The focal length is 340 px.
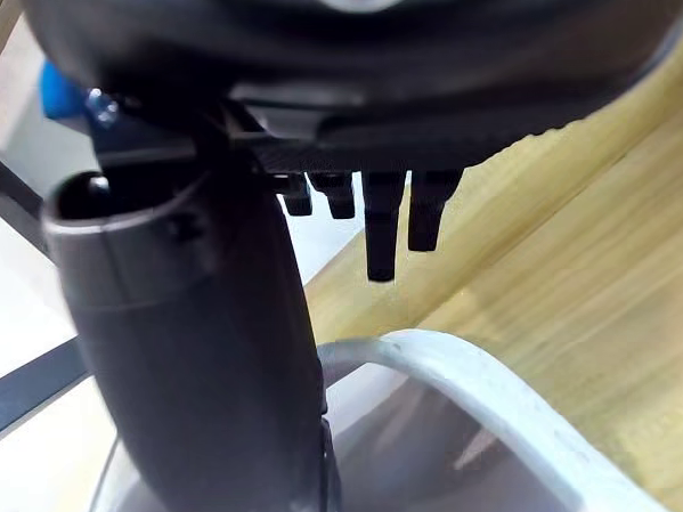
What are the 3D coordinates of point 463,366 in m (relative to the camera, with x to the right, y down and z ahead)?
(0.045, 0.041, 0.126)

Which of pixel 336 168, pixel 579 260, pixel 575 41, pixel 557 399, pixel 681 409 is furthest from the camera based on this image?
pixel 579 260

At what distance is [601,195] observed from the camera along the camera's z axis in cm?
13.9

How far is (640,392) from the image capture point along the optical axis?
0.104 meters

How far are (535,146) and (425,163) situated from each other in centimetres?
9.7

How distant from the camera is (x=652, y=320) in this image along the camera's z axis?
0.360 ft

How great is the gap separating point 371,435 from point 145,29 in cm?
17.5

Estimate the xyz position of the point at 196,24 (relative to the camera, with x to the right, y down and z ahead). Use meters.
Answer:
(-0.017, -0.028, 0.041)

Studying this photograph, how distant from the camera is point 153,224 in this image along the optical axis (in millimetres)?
46

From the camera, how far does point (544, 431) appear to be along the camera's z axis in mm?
106

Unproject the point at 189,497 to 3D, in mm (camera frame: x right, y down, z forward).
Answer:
(-29, 47, 66)

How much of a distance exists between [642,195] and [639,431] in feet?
0.293

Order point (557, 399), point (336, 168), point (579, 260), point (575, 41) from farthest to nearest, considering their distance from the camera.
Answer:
point (579, 260)
point (557, 399)
point (336, 168)
point (575, 41)

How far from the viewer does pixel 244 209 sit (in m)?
0.055

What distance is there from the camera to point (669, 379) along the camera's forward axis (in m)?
0.101

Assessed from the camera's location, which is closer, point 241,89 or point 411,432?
point 241,89

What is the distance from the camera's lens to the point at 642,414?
0.336ft

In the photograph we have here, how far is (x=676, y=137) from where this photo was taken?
0.425 ft

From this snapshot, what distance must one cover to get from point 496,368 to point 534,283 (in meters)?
0.048

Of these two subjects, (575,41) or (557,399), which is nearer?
(575,41)

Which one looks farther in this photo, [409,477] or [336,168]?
[409,477]

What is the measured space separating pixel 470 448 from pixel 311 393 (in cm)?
10.6

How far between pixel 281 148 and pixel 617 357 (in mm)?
126
